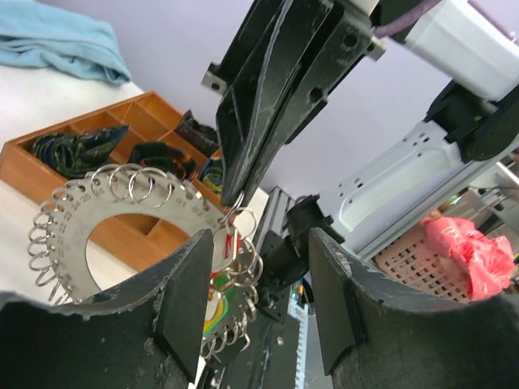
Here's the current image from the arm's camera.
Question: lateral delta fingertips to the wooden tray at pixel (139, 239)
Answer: left 136 millimetres

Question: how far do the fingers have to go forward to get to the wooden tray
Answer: roughly 106 millimetres

